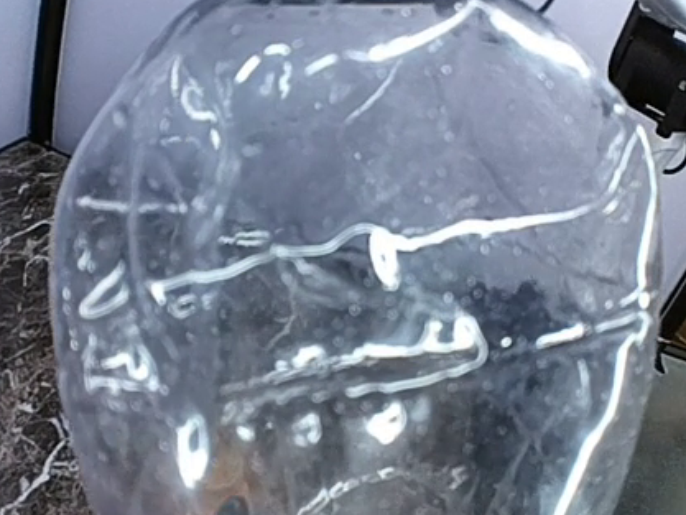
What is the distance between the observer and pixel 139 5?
2.275ft

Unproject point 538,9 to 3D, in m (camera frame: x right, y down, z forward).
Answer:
(0.228, -0.287, 0.586)

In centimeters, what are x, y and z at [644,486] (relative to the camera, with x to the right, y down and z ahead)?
(32.4, 25.4, 52.1)

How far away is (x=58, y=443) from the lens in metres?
0.394

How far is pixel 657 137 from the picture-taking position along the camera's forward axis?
388 millimetres

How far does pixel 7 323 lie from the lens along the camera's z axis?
0.474 m

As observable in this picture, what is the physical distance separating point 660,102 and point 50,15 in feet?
2.622

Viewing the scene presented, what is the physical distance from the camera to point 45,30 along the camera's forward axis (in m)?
0.722

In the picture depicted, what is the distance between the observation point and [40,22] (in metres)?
0.714

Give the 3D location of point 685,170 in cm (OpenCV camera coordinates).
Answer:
(44.9, -10.9, 64.2)

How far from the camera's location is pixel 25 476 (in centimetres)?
36.1

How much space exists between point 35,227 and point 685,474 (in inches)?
32.16

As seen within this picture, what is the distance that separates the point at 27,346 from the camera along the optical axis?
46.2cm

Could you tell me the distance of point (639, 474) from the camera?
535 mm
